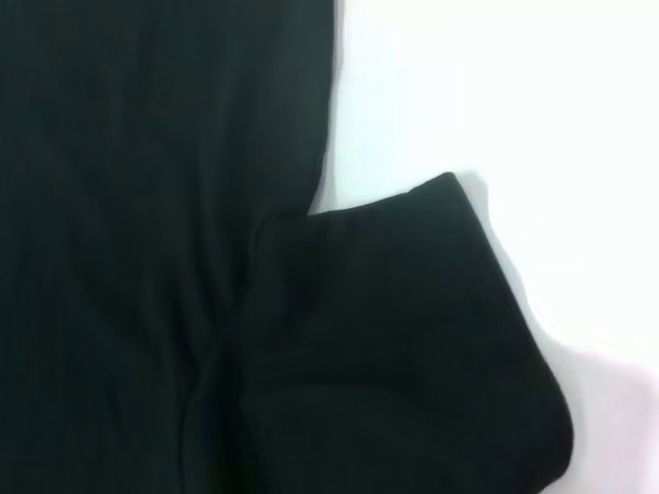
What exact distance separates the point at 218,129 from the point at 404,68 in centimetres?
9.5

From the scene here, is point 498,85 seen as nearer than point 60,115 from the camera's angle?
Yes

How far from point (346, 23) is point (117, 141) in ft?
0.44

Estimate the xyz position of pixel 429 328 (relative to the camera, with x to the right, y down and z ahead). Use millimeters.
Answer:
(38, 32, 252)

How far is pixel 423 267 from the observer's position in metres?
0.26

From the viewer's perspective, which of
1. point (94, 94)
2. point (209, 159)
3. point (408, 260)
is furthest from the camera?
point (94, 94)

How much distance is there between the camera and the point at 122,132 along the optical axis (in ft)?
1.10

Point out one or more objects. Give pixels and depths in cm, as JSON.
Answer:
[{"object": "sleeve", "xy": [412, 340], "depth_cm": 25.3}]

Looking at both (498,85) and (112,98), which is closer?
(498,85)

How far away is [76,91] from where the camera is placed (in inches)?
14.15

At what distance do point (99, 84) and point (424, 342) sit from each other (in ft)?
0.78

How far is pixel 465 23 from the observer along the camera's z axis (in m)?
0.28

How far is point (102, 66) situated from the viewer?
35.8 cm

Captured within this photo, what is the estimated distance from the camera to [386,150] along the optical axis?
0.910ft

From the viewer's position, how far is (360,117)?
0.29 metres

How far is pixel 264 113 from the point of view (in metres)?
0.31

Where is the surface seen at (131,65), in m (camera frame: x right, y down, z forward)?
(-0.113, -0.103, 0.350)

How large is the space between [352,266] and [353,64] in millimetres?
100
